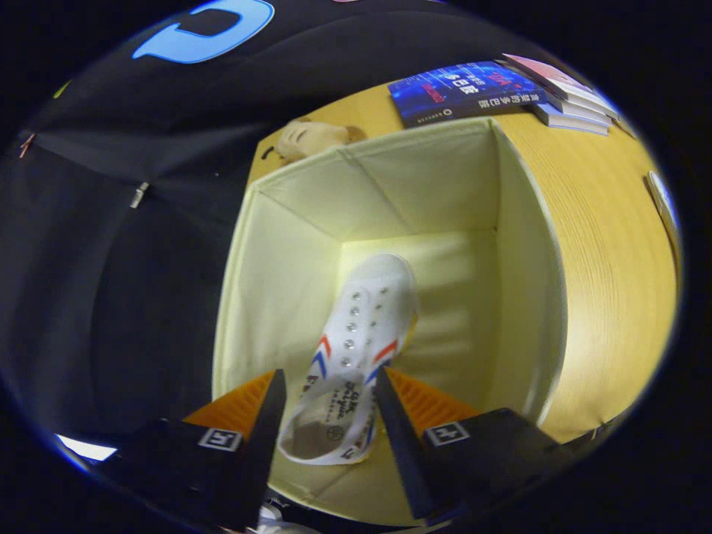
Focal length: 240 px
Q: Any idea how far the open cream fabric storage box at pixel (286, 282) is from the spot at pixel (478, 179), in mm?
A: 190 mm.
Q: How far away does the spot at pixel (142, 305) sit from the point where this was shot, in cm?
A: 54.0 cm.
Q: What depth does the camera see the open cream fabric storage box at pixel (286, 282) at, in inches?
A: 8.5 in.
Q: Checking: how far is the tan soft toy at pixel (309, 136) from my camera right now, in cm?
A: 35.6 cm.
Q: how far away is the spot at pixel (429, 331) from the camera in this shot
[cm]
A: 24.1 cm.
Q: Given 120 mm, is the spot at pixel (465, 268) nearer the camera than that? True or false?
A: False.
